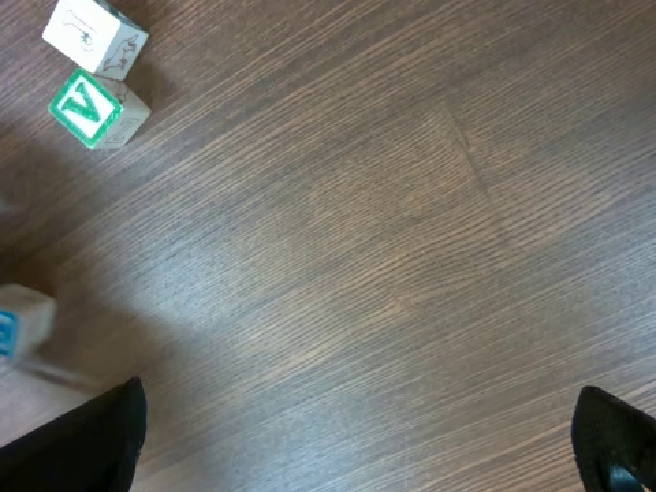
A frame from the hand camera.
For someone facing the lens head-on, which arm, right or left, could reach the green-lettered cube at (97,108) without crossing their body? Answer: right
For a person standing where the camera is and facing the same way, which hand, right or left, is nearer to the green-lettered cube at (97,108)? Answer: left
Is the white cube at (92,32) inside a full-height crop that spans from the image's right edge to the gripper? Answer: no
